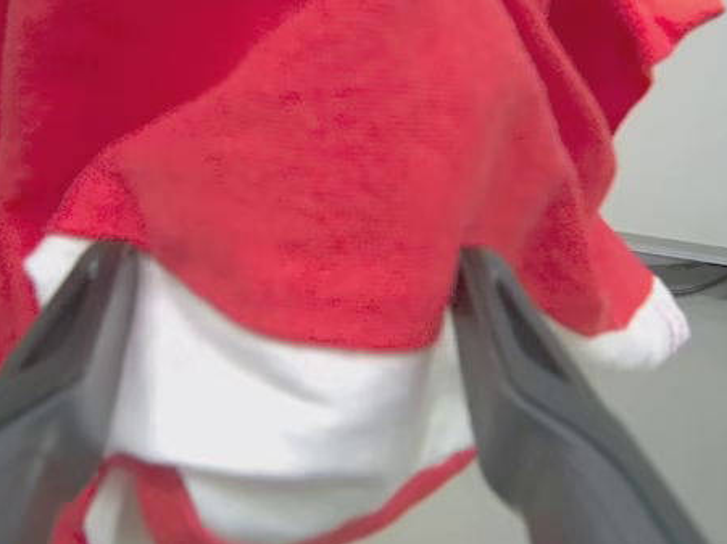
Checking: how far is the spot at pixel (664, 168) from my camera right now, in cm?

It's 72.9 cm away.

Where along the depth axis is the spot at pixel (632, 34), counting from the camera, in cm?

14.5 cm, roughly.

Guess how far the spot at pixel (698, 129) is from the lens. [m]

0.693 m from the camera.

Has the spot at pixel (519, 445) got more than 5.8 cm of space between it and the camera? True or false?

True.

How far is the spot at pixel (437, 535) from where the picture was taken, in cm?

Estimated at 64.3 cm.

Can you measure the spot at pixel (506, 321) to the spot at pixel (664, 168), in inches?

Looks like 27.4 in.

